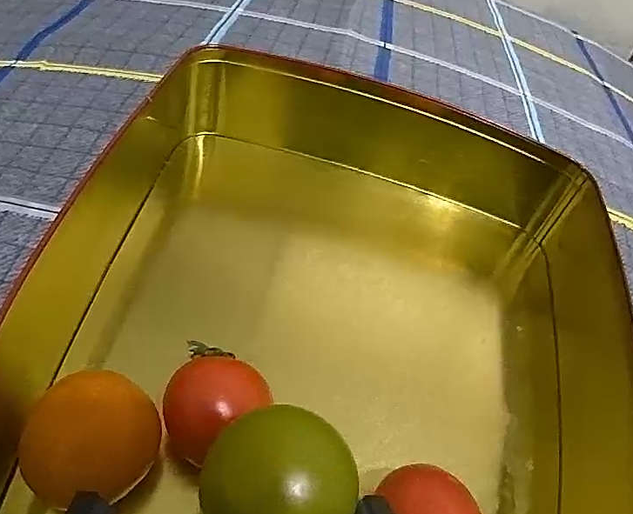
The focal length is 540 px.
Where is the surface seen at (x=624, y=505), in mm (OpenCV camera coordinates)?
(93, 65, 124)

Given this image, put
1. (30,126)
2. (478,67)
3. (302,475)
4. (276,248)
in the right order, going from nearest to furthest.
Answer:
(302,475) < (276,248) < (30,126) < (478,67)

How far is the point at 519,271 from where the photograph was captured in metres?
0.226

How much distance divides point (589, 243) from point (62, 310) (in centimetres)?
19.3

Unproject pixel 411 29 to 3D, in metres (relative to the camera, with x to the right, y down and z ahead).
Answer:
(0.076, -0.174, 0.377)

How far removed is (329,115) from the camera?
8.62 inches

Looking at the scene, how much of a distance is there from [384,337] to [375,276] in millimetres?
27

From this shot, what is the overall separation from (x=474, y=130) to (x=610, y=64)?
39.8 centimetres

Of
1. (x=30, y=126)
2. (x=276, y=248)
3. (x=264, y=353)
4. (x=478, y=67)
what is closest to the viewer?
(x=264, y=353)

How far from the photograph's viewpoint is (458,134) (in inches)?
8.43

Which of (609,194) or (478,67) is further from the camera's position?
(478,67)

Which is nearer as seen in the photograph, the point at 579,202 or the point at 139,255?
the point at 139,255

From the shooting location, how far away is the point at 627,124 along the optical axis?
15.06 inches

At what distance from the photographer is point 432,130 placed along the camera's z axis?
0.708 feet

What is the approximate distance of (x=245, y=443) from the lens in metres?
0.101

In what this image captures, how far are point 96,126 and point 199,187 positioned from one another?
0.220 feet

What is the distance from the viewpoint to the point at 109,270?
177 millimetres

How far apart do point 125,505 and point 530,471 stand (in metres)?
0.135

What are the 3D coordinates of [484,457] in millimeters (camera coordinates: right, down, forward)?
(59, 65, 165)

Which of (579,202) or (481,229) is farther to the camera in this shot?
(481,229)

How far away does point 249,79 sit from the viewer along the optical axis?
0.210 m

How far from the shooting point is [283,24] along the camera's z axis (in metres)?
0.336

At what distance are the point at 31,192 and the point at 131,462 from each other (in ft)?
0.441
